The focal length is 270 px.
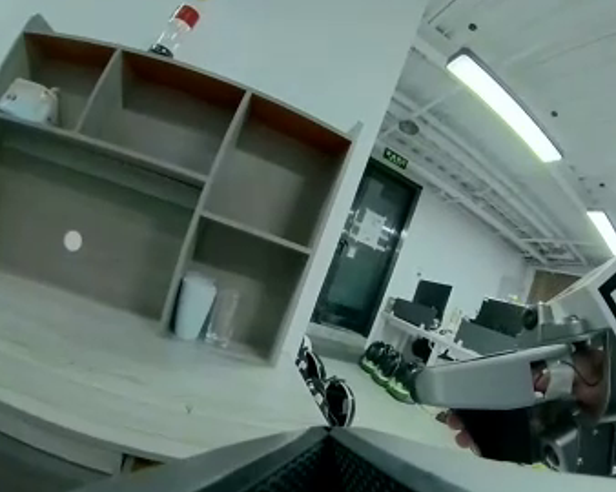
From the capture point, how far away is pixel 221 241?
2.221 feet

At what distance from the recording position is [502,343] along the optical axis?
6.352 ft

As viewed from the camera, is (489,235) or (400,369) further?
(489,235)

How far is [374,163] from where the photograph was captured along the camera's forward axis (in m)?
3.803

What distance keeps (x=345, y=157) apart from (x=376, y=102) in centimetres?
29.9

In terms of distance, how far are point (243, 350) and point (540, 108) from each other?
2911mm

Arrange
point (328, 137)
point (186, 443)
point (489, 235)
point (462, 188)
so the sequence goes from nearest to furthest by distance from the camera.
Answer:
point (186, 443), point (328, 137), point (462, 188), point (489, 235)

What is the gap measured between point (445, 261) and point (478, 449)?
173.64 inches

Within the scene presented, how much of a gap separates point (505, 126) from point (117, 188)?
3104 millimetres

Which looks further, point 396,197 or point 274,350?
point 396,197

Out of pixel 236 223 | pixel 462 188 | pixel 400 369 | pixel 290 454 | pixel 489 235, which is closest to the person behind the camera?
pixel 290 454

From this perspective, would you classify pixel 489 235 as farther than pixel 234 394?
Yes

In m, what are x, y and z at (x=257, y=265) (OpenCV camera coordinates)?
(-0.128, 0.047, 0.700)

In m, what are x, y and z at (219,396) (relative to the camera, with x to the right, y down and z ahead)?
(-0.145, 0.234, 0.386)

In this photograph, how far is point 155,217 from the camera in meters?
0.637

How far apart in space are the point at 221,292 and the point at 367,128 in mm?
605

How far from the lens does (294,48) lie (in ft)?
2.325

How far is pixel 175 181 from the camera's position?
2.097ft

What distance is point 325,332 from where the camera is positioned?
11.227ft

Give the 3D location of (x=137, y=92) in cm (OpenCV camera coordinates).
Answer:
(-42.6, -39.9, 61.5)

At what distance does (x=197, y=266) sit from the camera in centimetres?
66.2

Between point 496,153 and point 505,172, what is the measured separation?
35.9 cm

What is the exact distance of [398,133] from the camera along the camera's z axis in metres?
3.317
